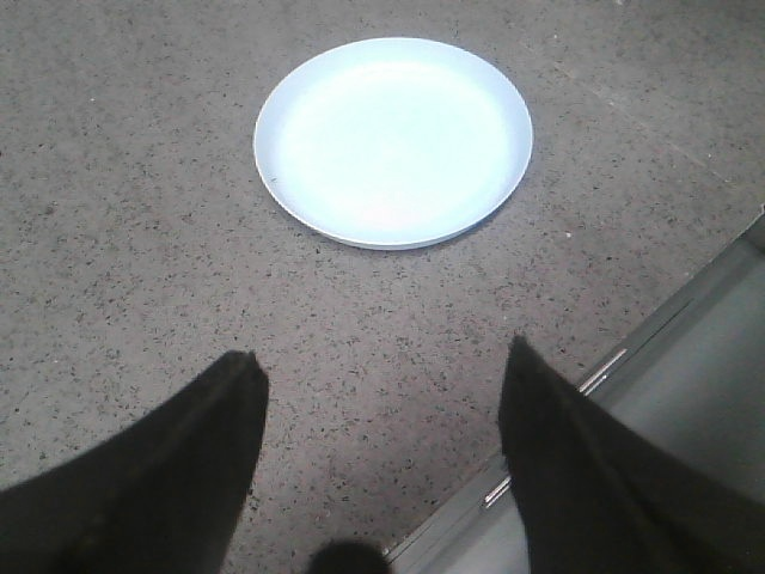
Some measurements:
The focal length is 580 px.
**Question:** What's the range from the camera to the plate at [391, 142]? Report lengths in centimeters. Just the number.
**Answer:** 40.4

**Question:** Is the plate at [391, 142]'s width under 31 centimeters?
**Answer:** yes

